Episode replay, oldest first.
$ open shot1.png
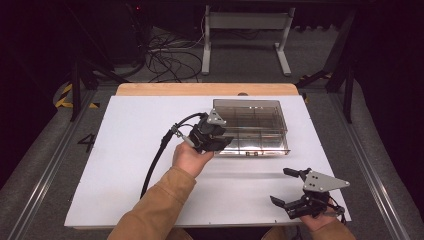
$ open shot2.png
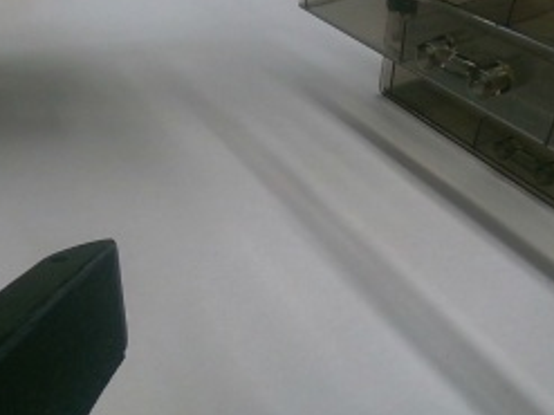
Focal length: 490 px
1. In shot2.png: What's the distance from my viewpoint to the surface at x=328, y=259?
Approx. 20.9 cm
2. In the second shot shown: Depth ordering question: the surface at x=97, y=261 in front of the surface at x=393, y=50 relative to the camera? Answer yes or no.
Yes
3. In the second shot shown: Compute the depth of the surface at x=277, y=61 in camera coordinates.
Approx. 35.9 cm
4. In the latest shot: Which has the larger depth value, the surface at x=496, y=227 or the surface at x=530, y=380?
The surface at x=496, y=227
